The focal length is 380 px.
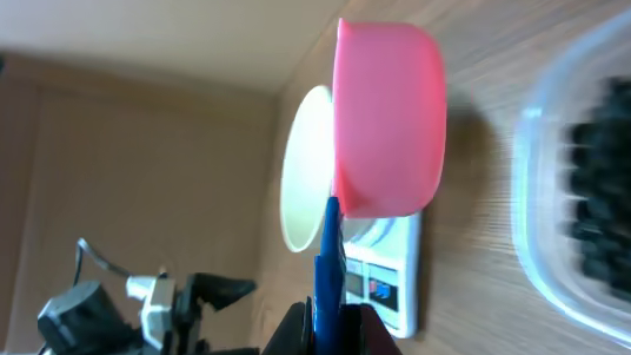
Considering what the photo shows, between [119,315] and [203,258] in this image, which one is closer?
[119,315]

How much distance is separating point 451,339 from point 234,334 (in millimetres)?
971

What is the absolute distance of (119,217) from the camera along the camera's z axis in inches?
40.95

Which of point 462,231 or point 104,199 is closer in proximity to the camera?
point 462,231

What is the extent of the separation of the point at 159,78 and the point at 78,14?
287 millimetres

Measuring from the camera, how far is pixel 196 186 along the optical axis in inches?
43.40

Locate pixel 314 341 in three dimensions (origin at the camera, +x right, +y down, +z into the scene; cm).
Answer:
(0.0, 3.3, 7.7)

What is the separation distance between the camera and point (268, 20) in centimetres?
75.0

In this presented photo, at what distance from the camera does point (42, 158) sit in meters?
1.00

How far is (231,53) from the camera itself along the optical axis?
91.8 cm

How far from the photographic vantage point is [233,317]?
114.1 centimetres

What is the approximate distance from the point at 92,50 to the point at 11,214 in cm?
45.3

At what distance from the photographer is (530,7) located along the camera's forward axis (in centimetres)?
26.4

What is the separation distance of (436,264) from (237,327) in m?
0.96

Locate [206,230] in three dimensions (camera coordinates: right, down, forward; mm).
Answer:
(-310, 152, 1107)

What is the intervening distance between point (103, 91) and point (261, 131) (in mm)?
432

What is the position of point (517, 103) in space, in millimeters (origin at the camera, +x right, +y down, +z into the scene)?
(144, -53, 265)

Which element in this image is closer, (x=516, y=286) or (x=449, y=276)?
(x=516, y=286)

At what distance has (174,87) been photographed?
1.10m

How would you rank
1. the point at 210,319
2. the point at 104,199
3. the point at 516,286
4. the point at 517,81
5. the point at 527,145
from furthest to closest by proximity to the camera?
the point at 210,319 > the point at 104,199 > the point at 517,81 > the point at 516,286 > the point at 527,145

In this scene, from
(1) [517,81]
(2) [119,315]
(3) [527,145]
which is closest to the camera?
(3) [527,145]

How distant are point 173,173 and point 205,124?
0.17 m

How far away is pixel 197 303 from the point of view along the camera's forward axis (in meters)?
0.49
